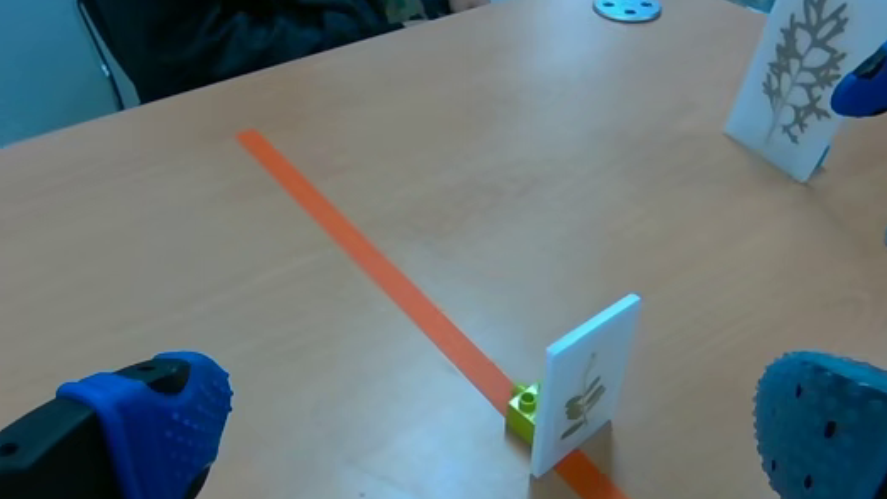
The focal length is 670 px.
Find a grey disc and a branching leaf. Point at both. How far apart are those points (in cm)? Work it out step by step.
Grey disc: at (625, 9), depth ≈ 67.5 cm
Branching leaf: at (808, 60), depth ≈ 47.7 cm
Gap across the image ≈ 15.9 cm
Depth gap = 67.5 - 47.7 = 19.8 cm
Total distance = sqrt(gap across the image^2 + depth gap^2) = sqrt(15.9^2 + 19.8^2) = 25.4 cm
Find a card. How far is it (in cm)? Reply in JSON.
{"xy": [591, 379], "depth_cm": 32.1}
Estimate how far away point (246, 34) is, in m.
0.78
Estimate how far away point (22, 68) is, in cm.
84.6
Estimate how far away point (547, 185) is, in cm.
49.4
